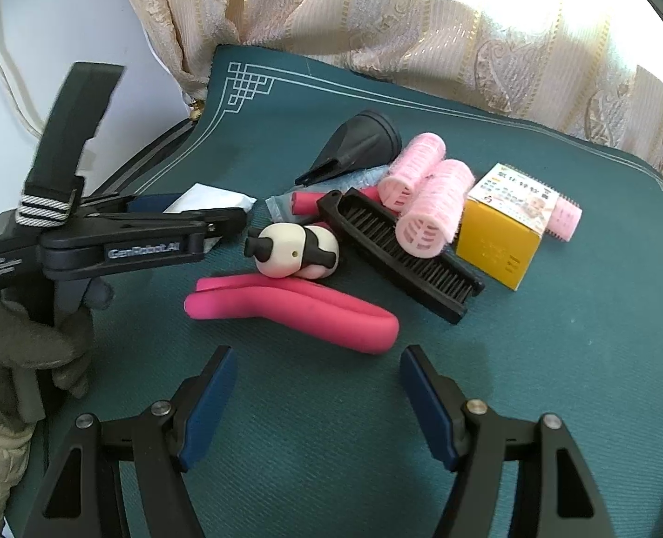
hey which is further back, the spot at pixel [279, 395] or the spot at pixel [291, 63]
The spot at pixel [291, 63]
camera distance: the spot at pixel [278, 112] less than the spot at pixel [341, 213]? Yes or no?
No
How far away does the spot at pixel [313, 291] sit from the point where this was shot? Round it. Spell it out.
Thirteen centimetres
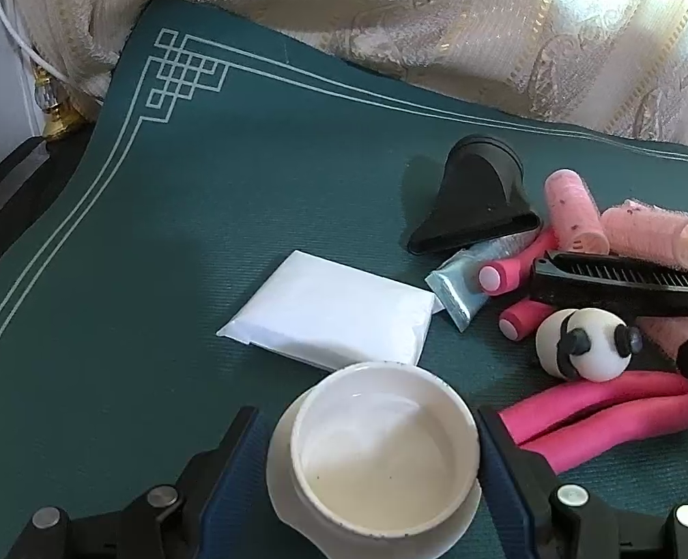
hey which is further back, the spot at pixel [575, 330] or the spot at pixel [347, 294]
The spot at pixel [347, 294]
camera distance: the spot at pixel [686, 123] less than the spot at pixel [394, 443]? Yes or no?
No
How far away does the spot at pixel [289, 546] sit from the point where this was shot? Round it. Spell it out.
Eleven centimetres
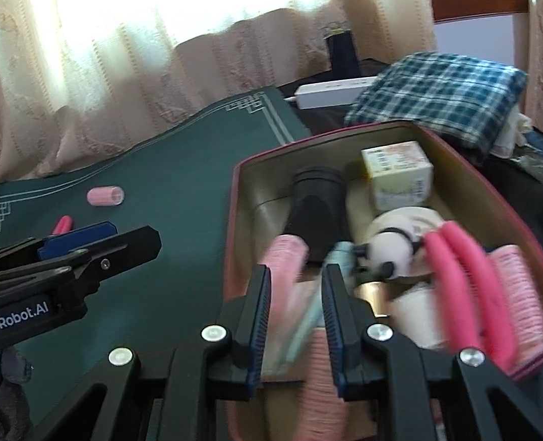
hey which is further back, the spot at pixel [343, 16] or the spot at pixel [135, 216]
The spot at pixel [343, 16]
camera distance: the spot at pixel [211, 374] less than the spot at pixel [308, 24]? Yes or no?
Yes
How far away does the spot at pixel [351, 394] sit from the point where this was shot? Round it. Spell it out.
Seven centimetres
